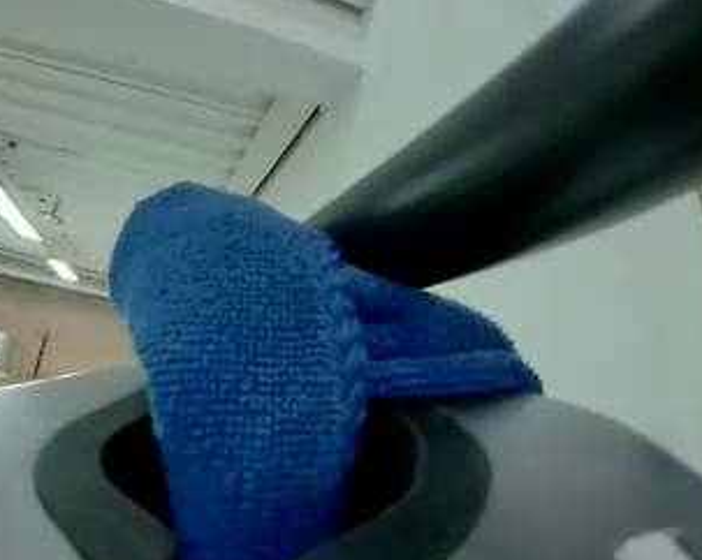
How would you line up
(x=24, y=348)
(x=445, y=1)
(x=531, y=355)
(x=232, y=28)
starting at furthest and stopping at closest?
1. (x=24, y=348)
2. (x=232, y=28)
3. (x=445, y=1)
4. (x=531, y=355)

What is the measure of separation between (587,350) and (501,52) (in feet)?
1.610

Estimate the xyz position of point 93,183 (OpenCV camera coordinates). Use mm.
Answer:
(-1914, -621, 2107)

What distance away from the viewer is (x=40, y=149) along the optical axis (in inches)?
64.30

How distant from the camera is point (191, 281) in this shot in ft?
0.213

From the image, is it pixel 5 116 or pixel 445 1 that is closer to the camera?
pixel 445 1

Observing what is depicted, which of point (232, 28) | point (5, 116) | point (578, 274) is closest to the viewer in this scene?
point (578, 274)

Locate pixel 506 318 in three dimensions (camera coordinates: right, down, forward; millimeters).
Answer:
(235, 65, 547)

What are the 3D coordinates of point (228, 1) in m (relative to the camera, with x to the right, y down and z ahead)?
(-0.335, -0.792, 0.746)

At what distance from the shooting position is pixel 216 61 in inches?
34.96

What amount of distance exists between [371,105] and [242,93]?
77.6cm

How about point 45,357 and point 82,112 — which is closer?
point 82,112

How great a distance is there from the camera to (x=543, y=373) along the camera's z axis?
48.7 cm

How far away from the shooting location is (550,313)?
48.3 cm

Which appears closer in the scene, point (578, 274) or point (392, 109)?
point (578, 274)

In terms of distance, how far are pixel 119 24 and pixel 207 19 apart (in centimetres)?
29.6

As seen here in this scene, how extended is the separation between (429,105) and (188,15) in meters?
0.709

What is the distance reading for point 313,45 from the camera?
2.864ft

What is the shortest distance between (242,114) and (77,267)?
4358 millimetres

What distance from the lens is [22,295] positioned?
4010 mm

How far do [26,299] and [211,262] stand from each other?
6.202 m

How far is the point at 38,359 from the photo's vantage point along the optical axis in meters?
4.021

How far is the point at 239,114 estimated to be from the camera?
1.491 metres
